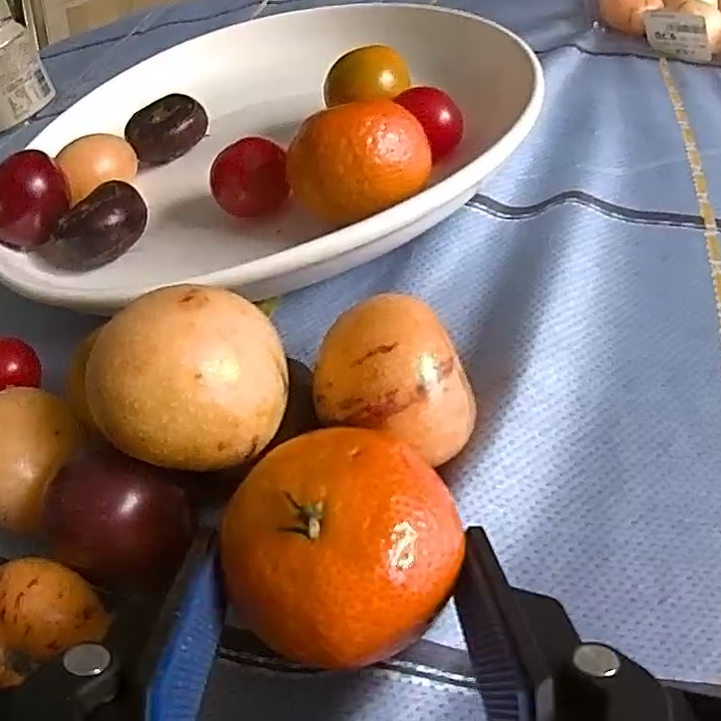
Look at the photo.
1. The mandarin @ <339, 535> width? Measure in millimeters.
42mm
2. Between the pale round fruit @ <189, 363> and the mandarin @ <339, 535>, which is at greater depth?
the pale round fruit
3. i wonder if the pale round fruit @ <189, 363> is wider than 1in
yep
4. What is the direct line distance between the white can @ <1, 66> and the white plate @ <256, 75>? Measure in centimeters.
23.7cm
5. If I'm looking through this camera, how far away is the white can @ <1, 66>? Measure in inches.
14.9in
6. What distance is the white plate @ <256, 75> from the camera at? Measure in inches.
12.6in
